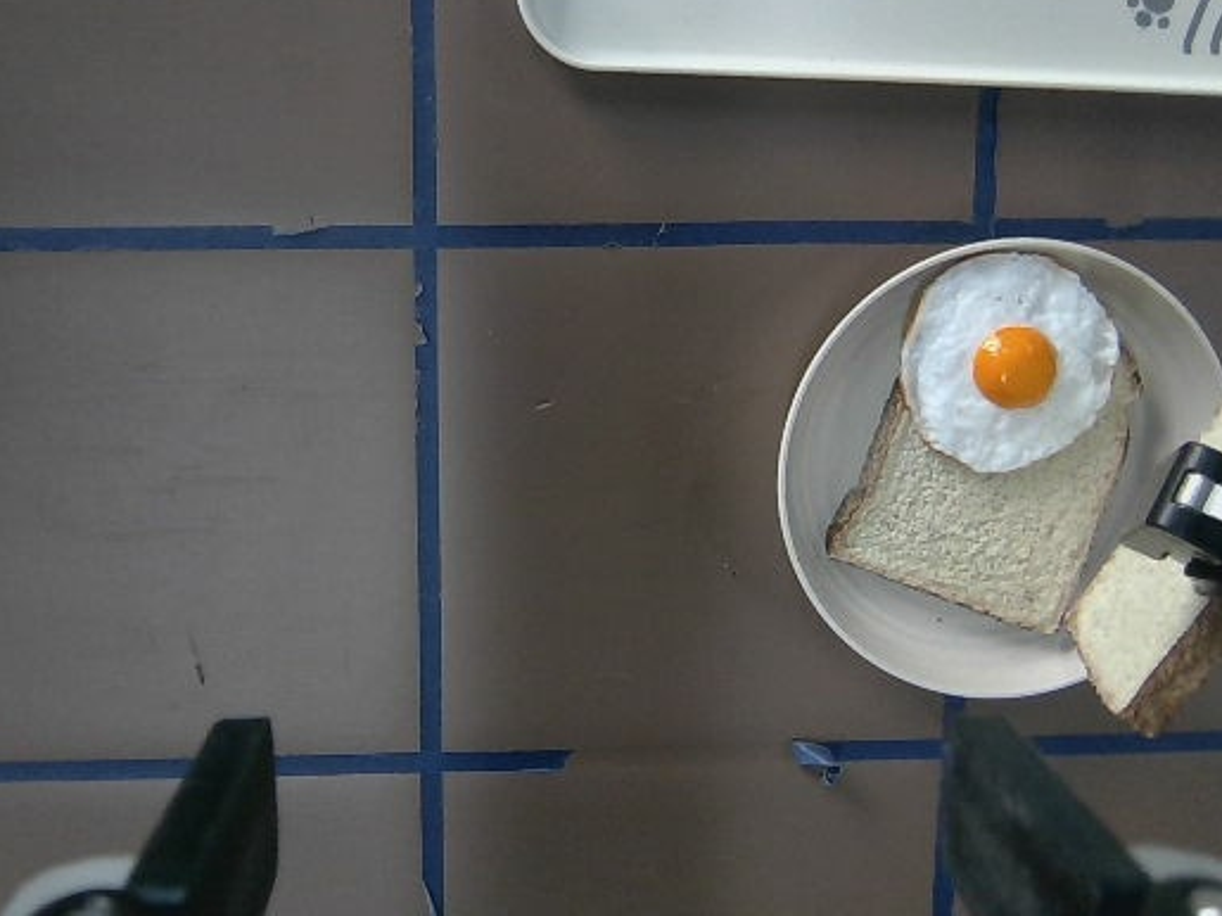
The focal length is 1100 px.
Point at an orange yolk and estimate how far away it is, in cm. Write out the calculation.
Location: (1012, 366)
Edge pixels: (974, 367), (1057, 367)
Apparent size = 1057 - 974 = 83 px
Actual size: about 3.3 cm
Depth = focal length * actual size / apparent size = 1100 * 3.3 / 83 = 43.7 cm
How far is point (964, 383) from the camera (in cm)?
45.2
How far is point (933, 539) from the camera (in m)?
0.471
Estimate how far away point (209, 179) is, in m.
0.461
